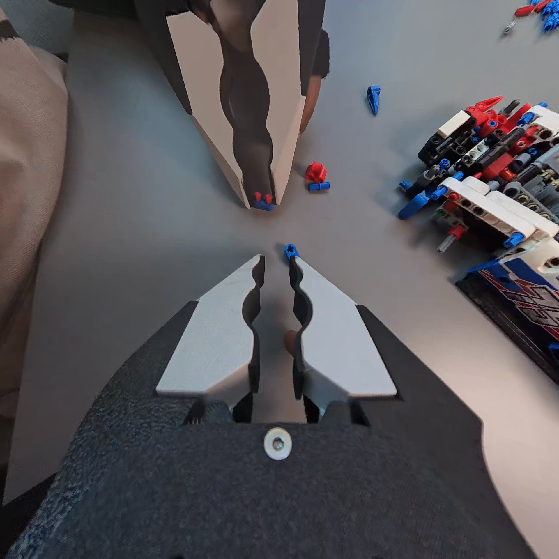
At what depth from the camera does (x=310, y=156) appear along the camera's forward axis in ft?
0.614

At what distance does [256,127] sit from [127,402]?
205 mm

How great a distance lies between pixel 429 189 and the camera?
0.574 ft

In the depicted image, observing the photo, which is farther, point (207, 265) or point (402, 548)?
point (207, 265)

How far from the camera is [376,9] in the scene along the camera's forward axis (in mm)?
215

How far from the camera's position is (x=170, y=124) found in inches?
7.54

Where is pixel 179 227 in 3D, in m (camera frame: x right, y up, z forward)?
(-0.075, 0.039, 0.175)

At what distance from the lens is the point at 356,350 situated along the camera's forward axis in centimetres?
7.5

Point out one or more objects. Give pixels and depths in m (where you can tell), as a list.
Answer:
- part-built lego car (499, 187)
- small blue connector (289, 251)
- blue pin (319, 186): 0.176 m

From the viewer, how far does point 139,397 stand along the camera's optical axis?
0.203 feet

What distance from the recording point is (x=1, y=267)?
152 mm

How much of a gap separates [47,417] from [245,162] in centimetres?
22.0

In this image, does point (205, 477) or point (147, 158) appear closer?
point (205, 477)

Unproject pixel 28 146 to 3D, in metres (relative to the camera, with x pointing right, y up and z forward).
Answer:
(-0.172, 0.092, 0.161)

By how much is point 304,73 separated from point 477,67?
0.190m

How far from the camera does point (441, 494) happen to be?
43 millimetres

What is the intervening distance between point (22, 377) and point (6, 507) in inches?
2.75
